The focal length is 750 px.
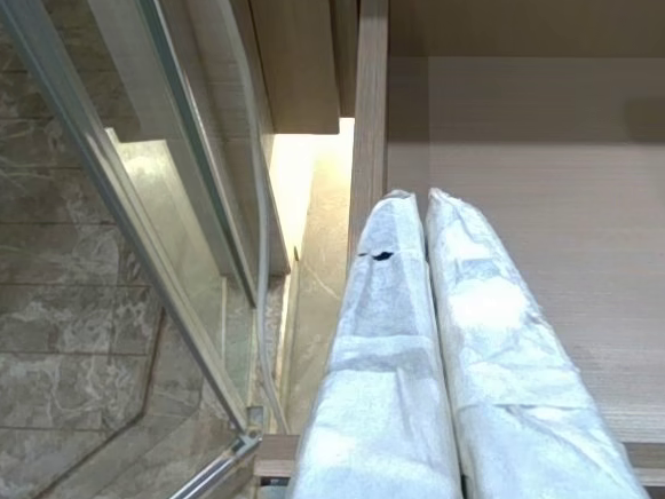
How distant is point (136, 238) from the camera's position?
37.4 centimetres

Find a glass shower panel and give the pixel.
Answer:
(104, 152)

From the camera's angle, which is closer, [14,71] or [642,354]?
[642,354]

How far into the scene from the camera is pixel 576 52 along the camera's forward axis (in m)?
0.584

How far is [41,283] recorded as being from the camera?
0.772m

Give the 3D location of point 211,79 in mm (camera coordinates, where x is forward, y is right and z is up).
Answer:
(513, -83, 116)

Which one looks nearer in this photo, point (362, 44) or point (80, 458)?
point (362, 44)

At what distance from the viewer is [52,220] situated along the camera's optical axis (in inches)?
31.98

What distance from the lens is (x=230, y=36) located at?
19.06 inches

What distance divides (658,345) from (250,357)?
367 mm

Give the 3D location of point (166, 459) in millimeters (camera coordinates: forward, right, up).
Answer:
(664, -147, -186)

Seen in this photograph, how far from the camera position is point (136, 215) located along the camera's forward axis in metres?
0.374

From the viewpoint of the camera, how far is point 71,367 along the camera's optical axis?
28.31 inches

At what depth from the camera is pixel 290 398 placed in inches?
27.20

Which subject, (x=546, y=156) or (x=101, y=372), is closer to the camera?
(x=546, y=156)

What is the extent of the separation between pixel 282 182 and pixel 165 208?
248 mm

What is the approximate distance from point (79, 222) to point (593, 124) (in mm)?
538

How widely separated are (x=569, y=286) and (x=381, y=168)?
0.169m
